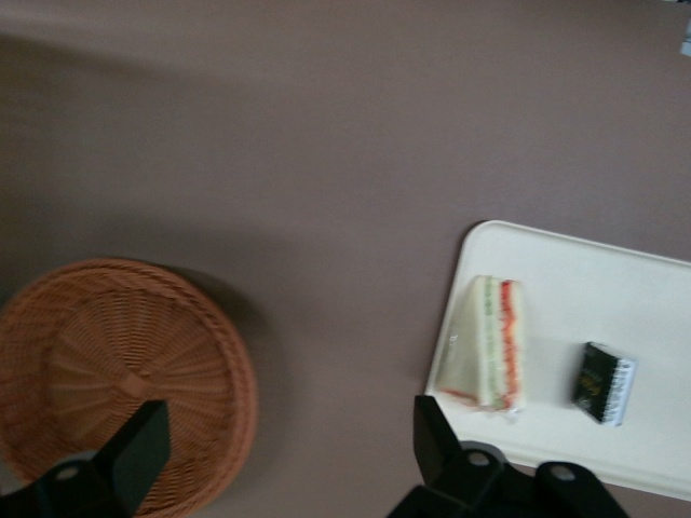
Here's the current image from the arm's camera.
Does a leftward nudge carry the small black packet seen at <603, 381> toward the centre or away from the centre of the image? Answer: toward the centre
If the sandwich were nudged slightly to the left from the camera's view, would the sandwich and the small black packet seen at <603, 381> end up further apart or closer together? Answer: further apart
